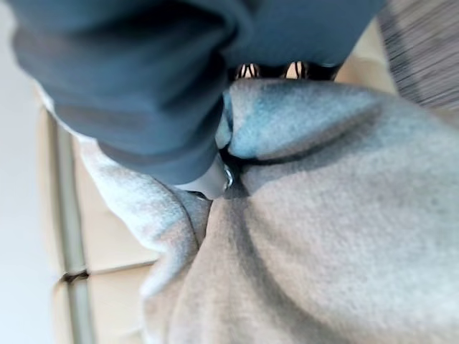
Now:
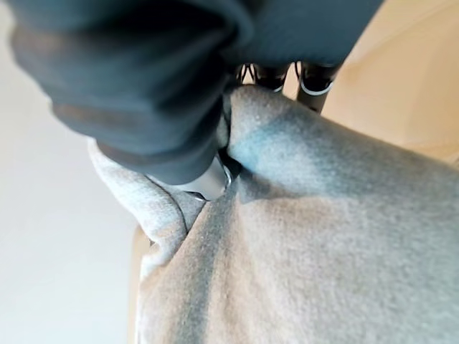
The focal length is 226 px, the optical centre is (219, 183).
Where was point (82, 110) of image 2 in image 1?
on the gripper
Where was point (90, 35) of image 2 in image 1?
on the gripper
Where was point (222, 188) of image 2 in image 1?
moved
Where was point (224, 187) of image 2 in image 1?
moved
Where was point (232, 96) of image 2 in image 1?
moved
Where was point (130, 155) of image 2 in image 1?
on the gripper
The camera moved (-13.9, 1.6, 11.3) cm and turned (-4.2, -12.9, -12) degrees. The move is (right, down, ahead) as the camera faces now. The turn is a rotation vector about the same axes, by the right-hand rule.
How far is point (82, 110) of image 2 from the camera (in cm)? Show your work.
Match in image 1: it moves with the camera, so can't triangulate
Depth ≈ 5.4 cm
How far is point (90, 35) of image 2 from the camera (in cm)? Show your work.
Match in image 1: it moves with the camera, so can't triangulate
Depth ≈ 4.1 cm
